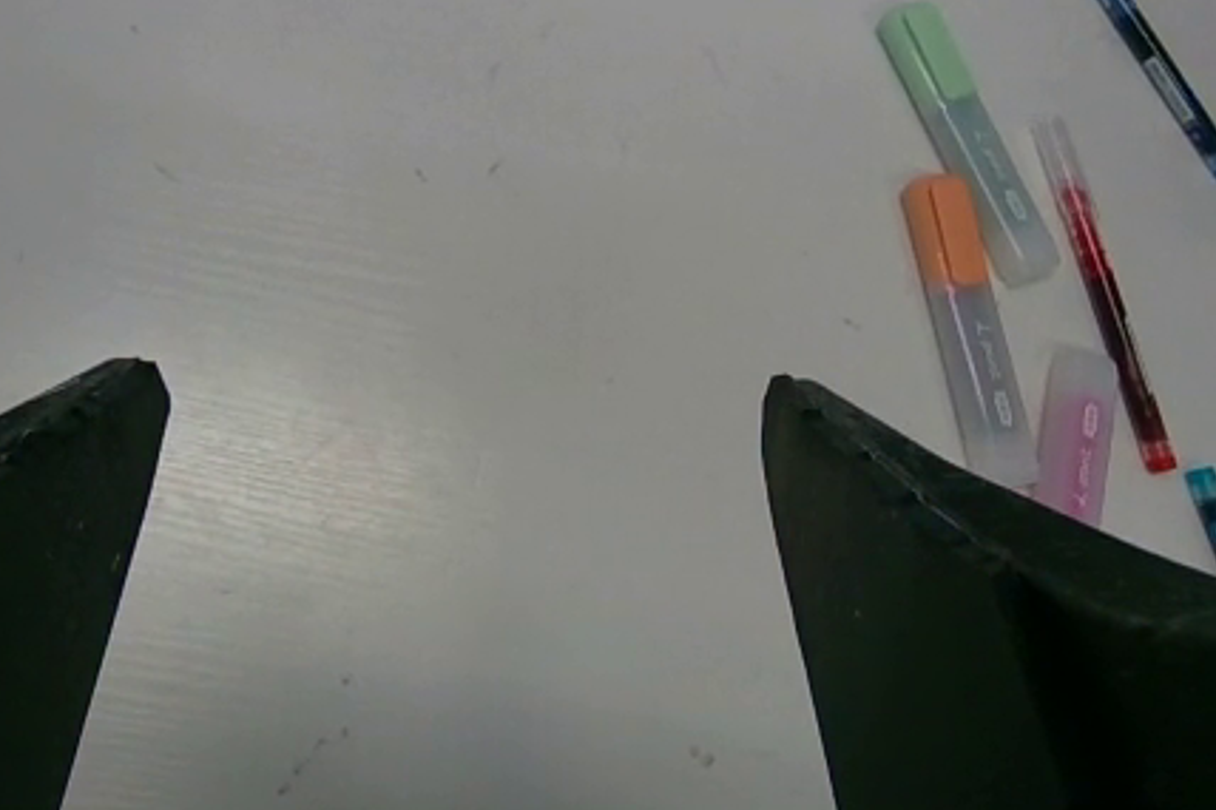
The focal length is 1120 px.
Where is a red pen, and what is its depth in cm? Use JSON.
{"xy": [1058, 157], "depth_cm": 43.9}
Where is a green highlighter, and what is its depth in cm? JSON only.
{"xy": [913, 32], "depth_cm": 43.2}
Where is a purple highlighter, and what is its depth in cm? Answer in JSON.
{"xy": [1083, 379], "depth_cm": 41.3}
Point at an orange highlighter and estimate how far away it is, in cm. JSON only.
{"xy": [938, 203], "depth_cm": 41.4}
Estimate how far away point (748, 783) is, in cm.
35.8
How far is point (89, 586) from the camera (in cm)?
12.7
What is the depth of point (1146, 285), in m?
0.43
